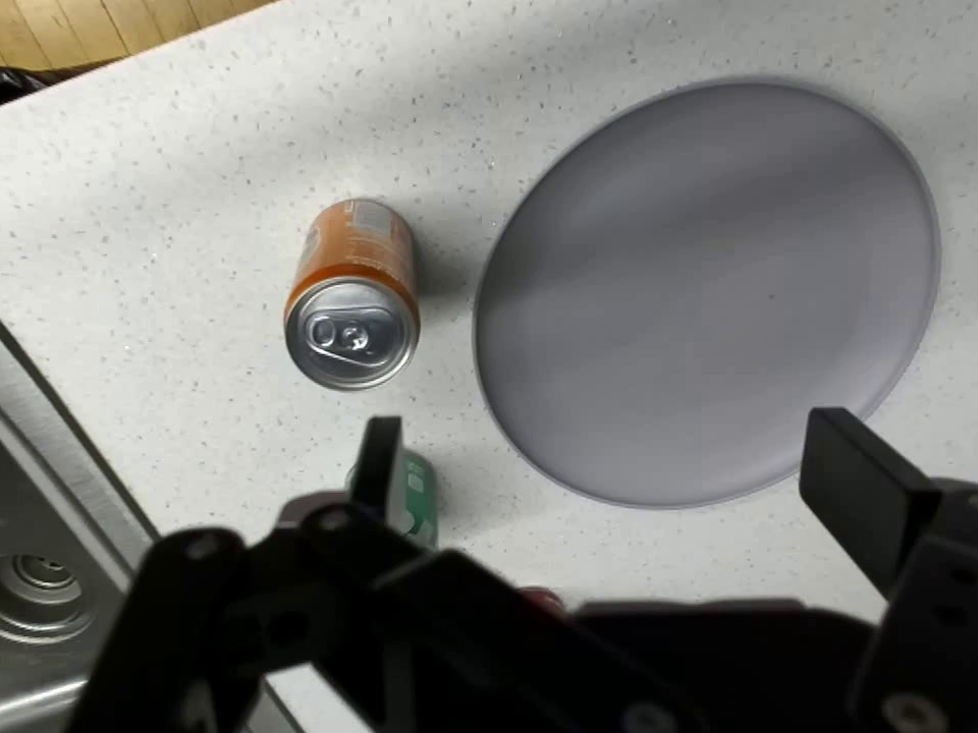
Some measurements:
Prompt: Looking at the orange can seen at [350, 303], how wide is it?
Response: 5.1 centimetres.

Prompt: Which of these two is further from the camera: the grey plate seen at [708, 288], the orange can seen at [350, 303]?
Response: The grey plate.

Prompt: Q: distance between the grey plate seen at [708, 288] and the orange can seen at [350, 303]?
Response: 22.2 centimetres.

